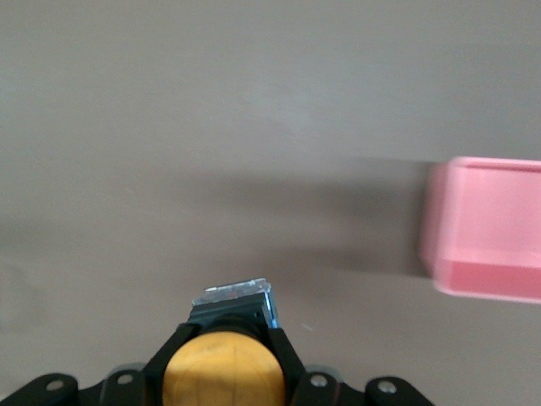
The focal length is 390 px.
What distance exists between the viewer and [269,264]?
38.8cm

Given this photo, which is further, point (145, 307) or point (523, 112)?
point (145, 307)

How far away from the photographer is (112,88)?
375 mm

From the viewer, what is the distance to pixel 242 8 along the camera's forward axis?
355 mm

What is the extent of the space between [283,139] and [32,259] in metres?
0.300

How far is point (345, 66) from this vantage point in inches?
13.99

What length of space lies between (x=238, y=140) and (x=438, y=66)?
0.192 m

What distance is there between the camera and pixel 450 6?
34.1 cm

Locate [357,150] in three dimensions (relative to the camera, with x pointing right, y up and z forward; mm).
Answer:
(81, 49, 365)

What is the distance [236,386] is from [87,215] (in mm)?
334

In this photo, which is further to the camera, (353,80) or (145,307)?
(145,307)

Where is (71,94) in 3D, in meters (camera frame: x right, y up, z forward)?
(-0.199, 0.108, 0.379)

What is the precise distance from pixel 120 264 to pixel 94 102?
0.167m

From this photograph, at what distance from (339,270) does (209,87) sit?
0.218 m

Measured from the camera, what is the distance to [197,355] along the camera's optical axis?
120mm

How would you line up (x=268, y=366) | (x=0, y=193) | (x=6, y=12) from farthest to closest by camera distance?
1. (x=0, y=193)
2. (x=6, y=12)
3. (x=268, y=366)

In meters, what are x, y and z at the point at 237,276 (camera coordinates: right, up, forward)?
(-0.034, -0.075, 0.393)

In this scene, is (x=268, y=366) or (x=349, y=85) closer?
(x=268, y=366)

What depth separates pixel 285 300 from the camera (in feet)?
1.288

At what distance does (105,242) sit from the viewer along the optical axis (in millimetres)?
399

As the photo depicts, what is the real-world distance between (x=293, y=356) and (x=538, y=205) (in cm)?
33.2

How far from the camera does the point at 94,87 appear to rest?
14.83 inches

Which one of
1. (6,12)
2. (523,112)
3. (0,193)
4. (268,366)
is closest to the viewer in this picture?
(268,366)
